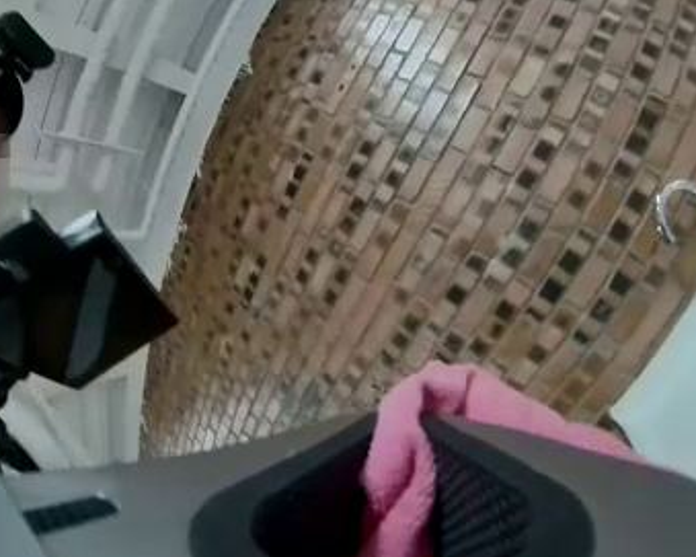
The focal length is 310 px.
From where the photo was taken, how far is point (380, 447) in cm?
10.2

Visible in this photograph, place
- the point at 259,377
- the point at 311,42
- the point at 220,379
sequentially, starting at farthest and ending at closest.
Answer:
the point at 220,379, the point at 259,377, the point at 311,42

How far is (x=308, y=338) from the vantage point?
0.99m

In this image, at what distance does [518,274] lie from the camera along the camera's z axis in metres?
0.65

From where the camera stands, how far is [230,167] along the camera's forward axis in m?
1.15

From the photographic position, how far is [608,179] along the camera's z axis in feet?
1.68

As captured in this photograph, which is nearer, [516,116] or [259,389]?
[516,116]

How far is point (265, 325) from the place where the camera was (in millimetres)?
1094

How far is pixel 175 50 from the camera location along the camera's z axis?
1.23 m

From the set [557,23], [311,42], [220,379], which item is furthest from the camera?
[220,379]

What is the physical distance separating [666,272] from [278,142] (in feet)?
3.85

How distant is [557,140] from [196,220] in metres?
1.35

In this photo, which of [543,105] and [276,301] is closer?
[543,105]

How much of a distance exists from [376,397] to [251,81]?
48.13 inches

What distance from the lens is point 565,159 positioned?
0.56 meters

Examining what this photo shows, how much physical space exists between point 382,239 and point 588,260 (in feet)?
1.69

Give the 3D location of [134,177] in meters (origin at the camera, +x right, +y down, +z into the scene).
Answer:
(-1.041, -0.460, 1.335)

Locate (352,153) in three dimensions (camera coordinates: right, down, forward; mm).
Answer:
(6, -361, 854)

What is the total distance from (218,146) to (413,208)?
894 millimetres

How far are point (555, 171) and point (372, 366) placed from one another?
701mm

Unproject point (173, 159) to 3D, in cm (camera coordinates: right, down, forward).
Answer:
(-78.1, -50.6, 125.0)

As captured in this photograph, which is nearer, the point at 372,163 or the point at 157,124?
the point at 372,163

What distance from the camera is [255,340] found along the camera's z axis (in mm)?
1131
